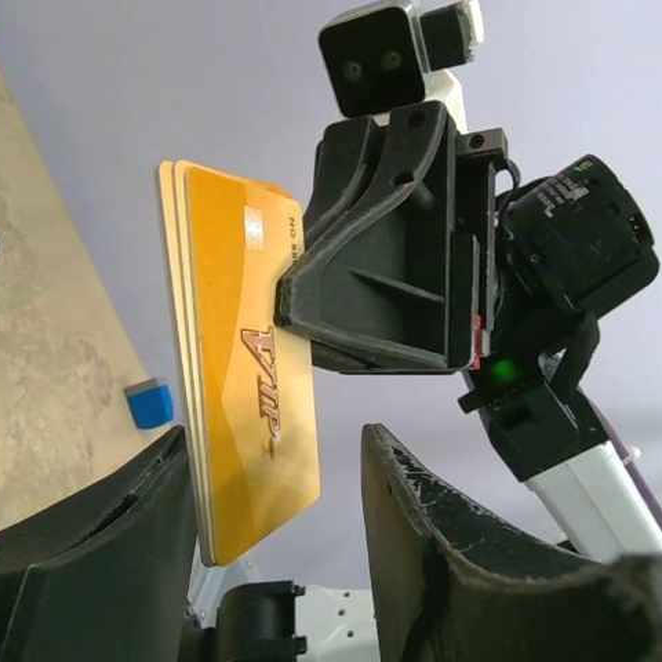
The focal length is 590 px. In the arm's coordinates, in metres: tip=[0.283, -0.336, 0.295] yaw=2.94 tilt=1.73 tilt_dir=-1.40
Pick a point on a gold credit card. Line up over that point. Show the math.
Gold credit card: pixel (232, 217)
Where the gripper would land: (277, 438)
Error right in the image ≈ -0.053 m
Error up in the image ≈ 0.013 m
Image right, in the arm's axes = (cos(yaw), sin(yaw)) = (cos(2.94), sin(2.94)) = (-0.980, 0.200)
Image up, in the arm's axes = (-sin(yaw), cos(yaw)) = (-0.200, -0.980)
Move = error right * image right + error up * image up = -0.053 * (-0.980, 0.200) + 0.013 * (-0.200, -0.980) = (0.049, -0.023) m
Goal = tip + move = (0.283, -0.336) + (0.049, -0.023) = (0.332, -0.359) m
Length of the move = sqrt(0.049^2 + (-0.023)^2) = 0.054 m
Lined up to begin with (within 0.02 m)? 0.054 >= 0.02, so no
